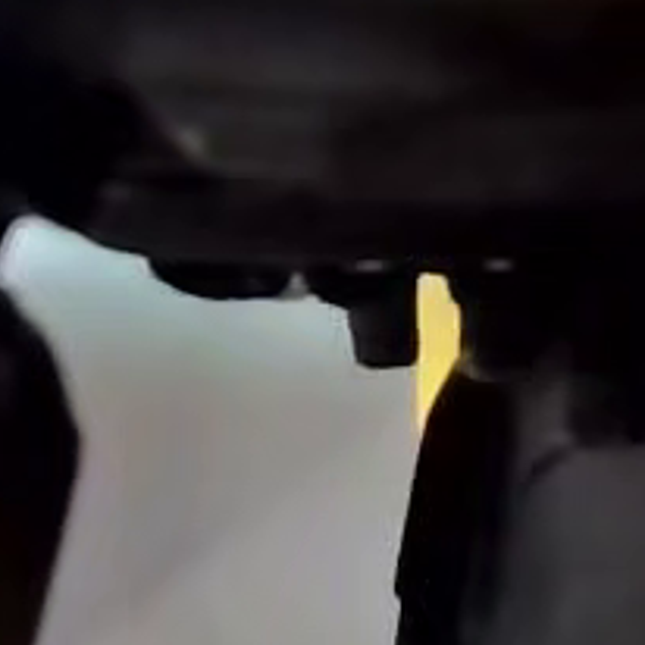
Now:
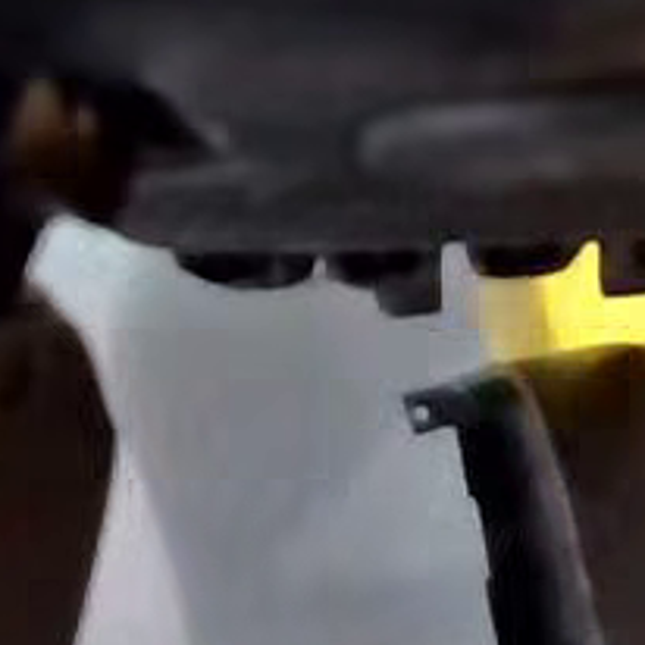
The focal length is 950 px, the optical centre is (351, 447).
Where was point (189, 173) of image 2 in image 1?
on the gripper
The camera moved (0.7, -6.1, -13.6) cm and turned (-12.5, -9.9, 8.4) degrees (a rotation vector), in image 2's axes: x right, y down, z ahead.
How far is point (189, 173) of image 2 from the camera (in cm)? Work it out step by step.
In image 1: it moves with the camera, so can't triangulate
Estimated depth ≈ 6.7 cm
